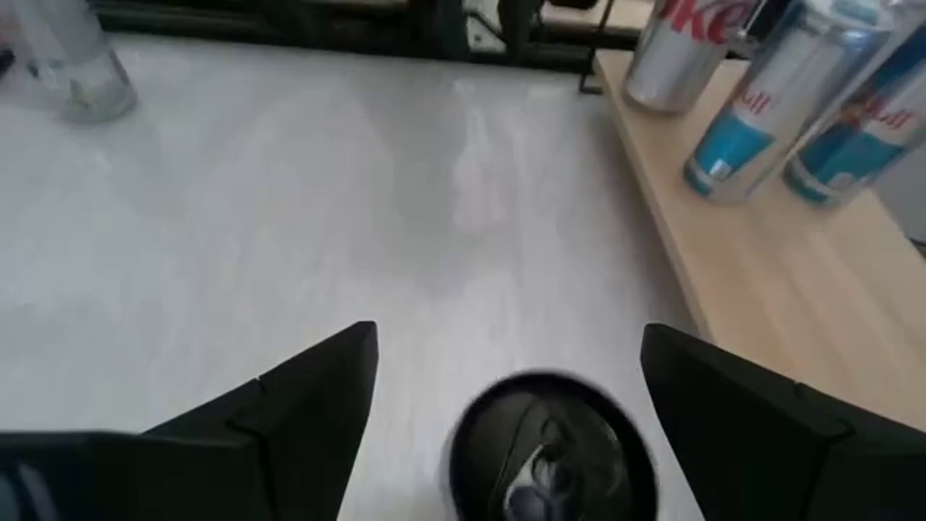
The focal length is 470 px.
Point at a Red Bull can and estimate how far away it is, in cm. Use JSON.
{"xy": [831, 34], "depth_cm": 24.6}
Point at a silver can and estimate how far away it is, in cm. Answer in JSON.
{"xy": [683, 45], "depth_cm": 34.8}
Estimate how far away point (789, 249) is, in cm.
33.4
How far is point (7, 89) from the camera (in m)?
0.388
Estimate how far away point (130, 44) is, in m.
0.446
